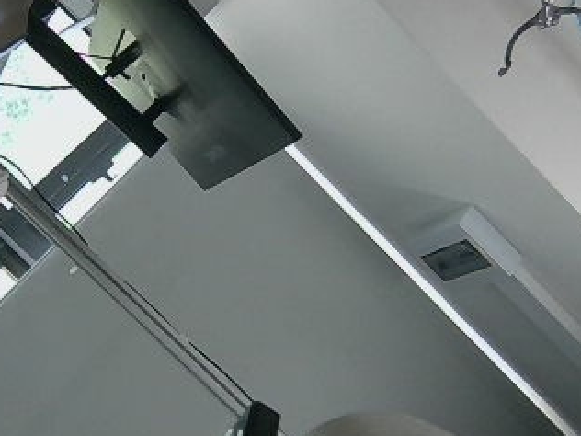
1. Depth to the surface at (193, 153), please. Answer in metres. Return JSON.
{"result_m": 1.36}
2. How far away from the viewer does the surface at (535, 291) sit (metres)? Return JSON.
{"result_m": 2.79}
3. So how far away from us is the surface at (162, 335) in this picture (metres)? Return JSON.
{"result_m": 1.43}
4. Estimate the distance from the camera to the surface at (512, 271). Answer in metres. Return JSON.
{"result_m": 2.74}
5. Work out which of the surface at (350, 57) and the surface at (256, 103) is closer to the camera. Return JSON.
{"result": "surface at (256, 103)"}
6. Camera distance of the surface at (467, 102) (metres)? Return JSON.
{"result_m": 2.44}
